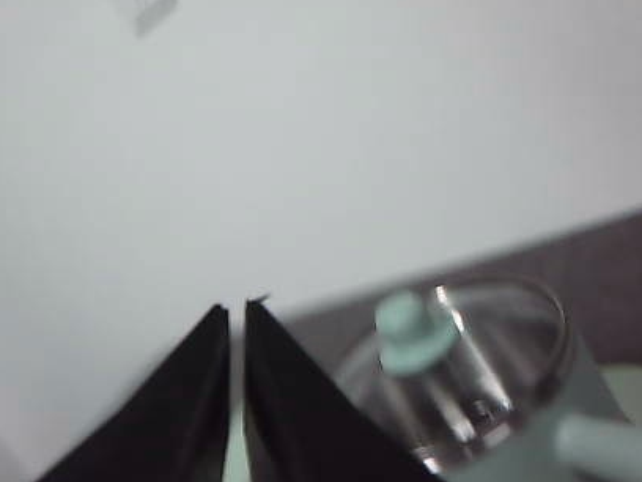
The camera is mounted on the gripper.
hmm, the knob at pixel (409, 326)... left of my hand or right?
right

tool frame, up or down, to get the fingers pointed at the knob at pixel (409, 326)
down

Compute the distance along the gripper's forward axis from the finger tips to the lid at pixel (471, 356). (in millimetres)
252 millimeters

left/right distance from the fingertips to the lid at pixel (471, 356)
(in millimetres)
right 143 millimeters

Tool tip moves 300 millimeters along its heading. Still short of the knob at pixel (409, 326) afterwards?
no

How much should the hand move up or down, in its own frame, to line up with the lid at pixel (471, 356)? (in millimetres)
down 195 millimeters

